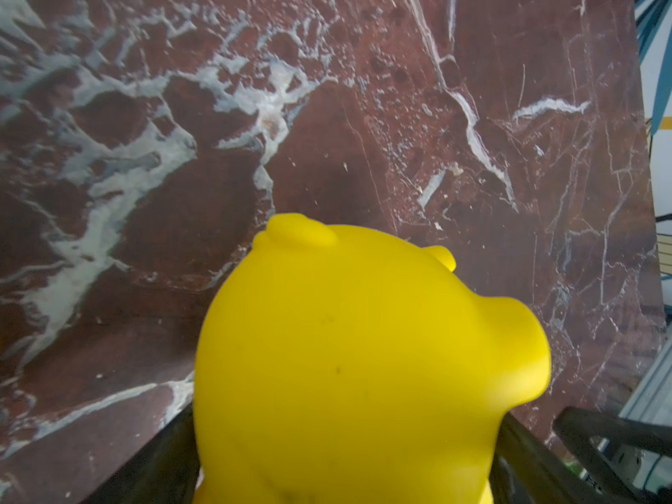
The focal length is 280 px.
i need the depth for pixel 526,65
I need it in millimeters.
about 239 mm
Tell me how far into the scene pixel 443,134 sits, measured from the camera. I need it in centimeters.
about 20.3 cm
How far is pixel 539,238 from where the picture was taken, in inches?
about 10.3 in
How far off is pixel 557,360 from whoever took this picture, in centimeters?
about 28.8 cm
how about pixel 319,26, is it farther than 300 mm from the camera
no
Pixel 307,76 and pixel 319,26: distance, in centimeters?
about 2.8 cm
